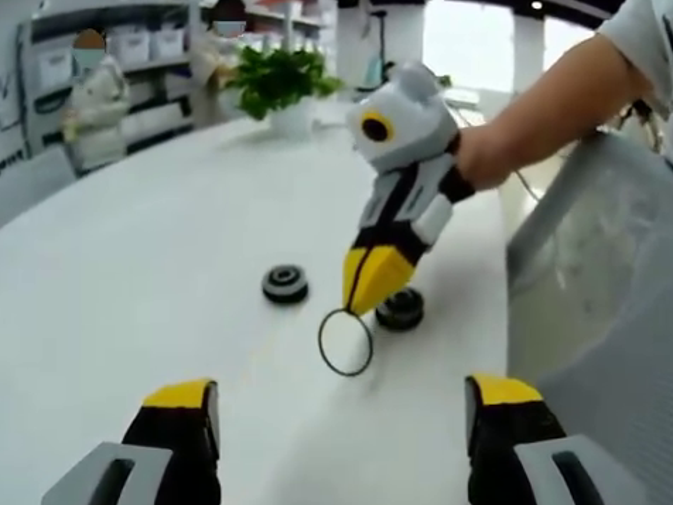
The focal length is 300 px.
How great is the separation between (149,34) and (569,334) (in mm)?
2614

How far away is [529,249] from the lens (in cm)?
31.6

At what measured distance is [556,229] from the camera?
0.908 ft

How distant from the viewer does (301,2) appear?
3067 mm

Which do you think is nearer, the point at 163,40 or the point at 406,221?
the point at 406,221

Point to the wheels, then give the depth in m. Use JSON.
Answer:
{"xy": [286, 282], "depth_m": 0.265}

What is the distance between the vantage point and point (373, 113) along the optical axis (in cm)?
20.4

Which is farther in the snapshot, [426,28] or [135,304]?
[426,28]

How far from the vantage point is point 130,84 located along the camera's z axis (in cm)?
186.4

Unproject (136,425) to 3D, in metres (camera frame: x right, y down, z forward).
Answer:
(-0.062, 0.054, 0.067)

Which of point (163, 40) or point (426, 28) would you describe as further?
point (426, 28)

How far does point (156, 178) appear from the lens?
613 mm

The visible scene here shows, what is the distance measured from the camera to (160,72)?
2004 millimetres

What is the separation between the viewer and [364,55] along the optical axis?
4146 mm

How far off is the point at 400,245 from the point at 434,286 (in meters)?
0.114

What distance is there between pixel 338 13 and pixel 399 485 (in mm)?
5601

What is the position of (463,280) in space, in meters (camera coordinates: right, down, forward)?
(0.129, 0.030, 0.288)

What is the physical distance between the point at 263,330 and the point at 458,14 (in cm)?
538.1
